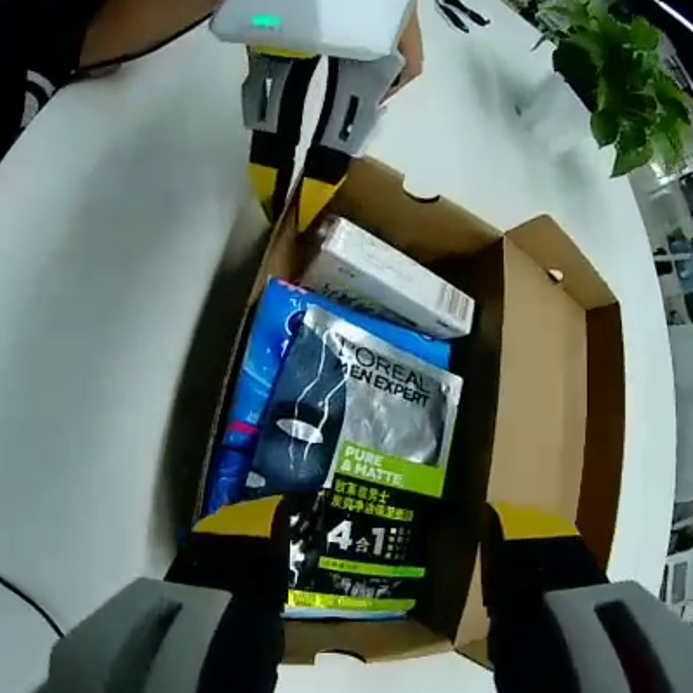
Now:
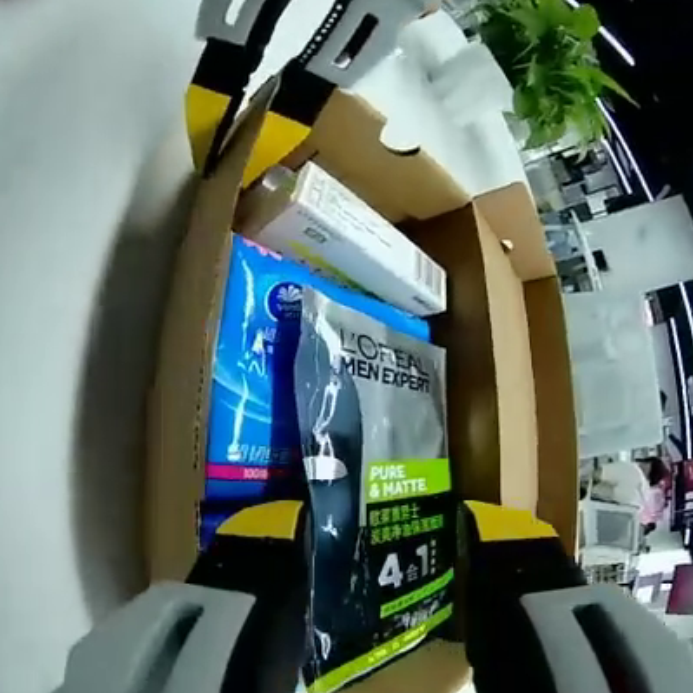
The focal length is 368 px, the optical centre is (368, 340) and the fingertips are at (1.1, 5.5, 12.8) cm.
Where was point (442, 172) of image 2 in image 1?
[464, 213]
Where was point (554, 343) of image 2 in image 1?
[610, 369]
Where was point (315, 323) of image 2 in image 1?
[322, 334]
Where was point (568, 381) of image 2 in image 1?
[621, 405]
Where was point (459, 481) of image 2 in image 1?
[461, 490]
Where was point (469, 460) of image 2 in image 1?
[476, 472]
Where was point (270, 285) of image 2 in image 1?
[290, 313]
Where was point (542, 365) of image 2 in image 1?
[596, 390]
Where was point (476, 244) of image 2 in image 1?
[501, 275]
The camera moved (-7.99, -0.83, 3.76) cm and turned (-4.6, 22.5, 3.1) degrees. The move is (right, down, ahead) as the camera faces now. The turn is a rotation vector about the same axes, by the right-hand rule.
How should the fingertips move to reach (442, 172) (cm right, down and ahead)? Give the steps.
Same point in image 1: (464, 213)
Lens distortion: large, but it has little effect on this depth
With the camera's turn undone = (464, 213) rotated by (4.6, -22.5, -3.1) degrees = (310, 180)
Parallax in x = 310 - 442 = -132 px
Pixels from centre = 310 - 368 = -58 px
Depth = (focal length * move right - pixels from centre * move ahead) / parallax = (368 * (-7.99) - (-58) * 3.76) / (-132) = (-2940.32 - (-218.08)) / (-132) = -2722.24 / (-132) = 20.6 cm
Right of the camera: about 4.5 cm
Down from the camera: about -10.3 cm
From the fingertips = (right, down, depth) - fingertips = (4.5, -10.3, 20.6) - (1.1, 5.5, 12.8) = (3.4, -15.8, 7.8) cm
Would the fingertips close on that exact spot? no
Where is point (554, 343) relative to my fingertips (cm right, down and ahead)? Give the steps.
Same point in image 1: (610, 369)
Lens distortion: too large to triangulate
Estimated depth: about 32.3 cm
Right of the camera: about 18.0 cm
Down from the camera: about 0.2 cm
From the fingertips = (right, down, depth) - fingertips = (18.0, 0.2, 32.3) - (1.1, 5.5, 12.8) = (16.9, -5.3, 19.5) cm
Would the fingertips close on that exact spot? no
